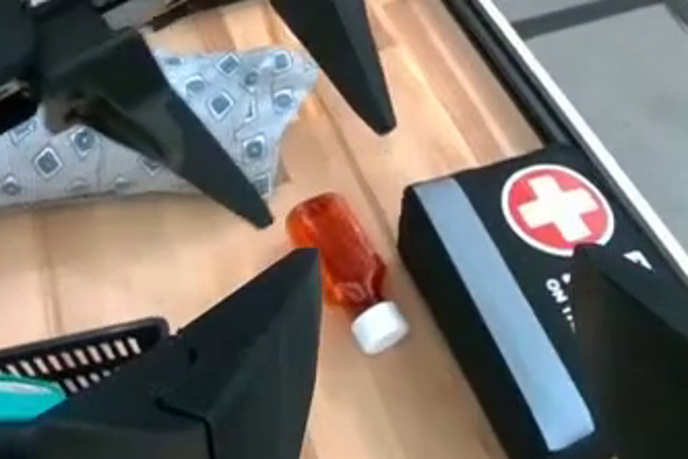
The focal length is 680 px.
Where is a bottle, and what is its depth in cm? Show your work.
Position in the image: (325, 228)
Edge pixels: (309, 201), (392, 346)
Apparent size = √((392 − 309)² + (346 − 201)²) = 167 px
Physical size ≈ 10.8 cm
Depth = focal length × physical size ÷ apparent size = 680 × 10.8 ÷ 167 = 44.0 cm
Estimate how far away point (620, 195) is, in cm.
46.8
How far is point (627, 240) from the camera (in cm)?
38.6
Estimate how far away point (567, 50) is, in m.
1.850
